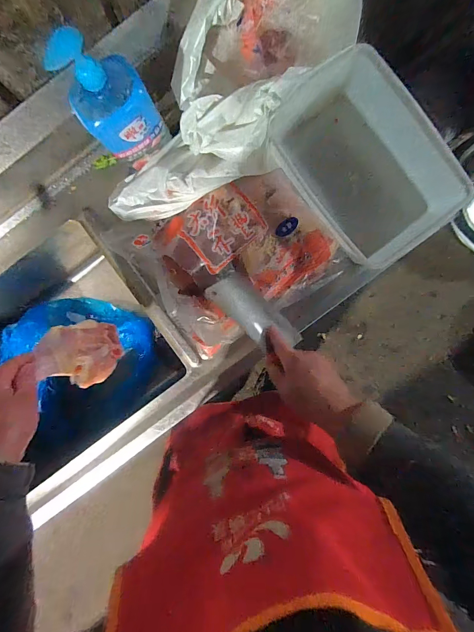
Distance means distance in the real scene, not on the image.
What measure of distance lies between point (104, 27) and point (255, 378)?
26.62 inches

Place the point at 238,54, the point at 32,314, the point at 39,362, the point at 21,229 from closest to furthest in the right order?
1. the point at 39,362
2. the point at 238,54
3. the point at 21,229
4. the point at 32,314

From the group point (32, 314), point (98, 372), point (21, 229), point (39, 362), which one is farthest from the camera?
point (32, 314)

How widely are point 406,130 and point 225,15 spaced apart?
1.260ft

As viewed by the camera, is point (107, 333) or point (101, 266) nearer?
point (107, 333)

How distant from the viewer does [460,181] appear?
54.3 centimetres

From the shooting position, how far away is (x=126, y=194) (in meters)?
0.579

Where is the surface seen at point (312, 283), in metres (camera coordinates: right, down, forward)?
(0.150, -0.064, 0.627)

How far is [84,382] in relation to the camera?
0.515m

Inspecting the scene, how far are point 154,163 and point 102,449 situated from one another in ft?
1.919

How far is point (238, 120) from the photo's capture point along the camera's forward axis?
52.7cm

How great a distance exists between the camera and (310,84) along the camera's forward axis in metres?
0.548

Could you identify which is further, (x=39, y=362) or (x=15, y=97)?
(x=15, y=97)

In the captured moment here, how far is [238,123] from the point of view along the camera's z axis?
526 millimetres

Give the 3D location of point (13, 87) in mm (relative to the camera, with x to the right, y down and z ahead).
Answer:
(-391, -398, 549)

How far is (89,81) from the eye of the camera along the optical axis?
427 millimetres

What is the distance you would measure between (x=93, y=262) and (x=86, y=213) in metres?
0.246

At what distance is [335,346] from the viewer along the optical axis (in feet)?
4.900

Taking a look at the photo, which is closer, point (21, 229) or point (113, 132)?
point (113, 132)

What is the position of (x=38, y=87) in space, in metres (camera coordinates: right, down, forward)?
(-0.350, -0.403, 0.555)

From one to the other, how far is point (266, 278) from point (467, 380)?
1.483 meters

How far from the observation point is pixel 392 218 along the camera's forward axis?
0.678 m

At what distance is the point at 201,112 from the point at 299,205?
24.0 centimetres
